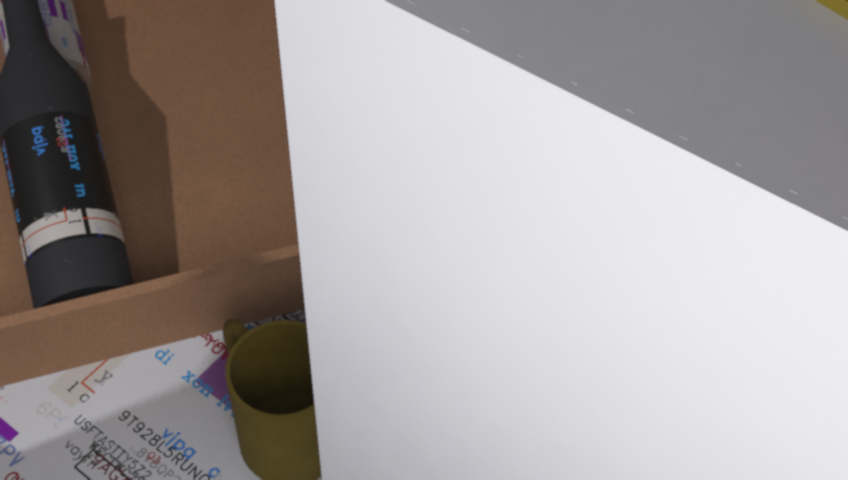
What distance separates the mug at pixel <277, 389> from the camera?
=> Around 1055 mm
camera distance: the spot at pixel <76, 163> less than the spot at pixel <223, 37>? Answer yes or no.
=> Yes
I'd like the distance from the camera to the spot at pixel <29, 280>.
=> Around 1054 mm
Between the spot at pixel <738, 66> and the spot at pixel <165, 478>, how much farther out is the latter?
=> Around 613 mm
